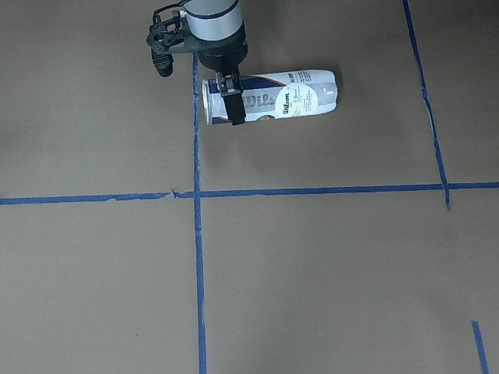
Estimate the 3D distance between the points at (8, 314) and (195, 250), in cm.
27.8
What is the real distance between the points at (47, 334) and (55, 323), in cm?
1.7
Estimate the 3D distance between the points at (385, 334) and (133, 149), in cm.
47.1
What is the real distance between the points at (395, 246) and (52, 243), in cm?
52.0
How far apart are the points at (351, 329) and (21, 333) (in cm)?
46.8
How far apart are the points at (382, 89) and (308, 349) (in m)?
0.45
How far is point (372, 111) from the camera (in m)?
0.91
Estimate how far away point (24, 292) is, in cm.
76.3
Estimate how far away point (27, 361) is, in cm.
72.8
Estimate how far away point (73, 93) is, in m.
0.89
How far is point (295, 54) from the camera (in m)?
0.95
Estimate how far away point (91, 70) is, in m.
0.92
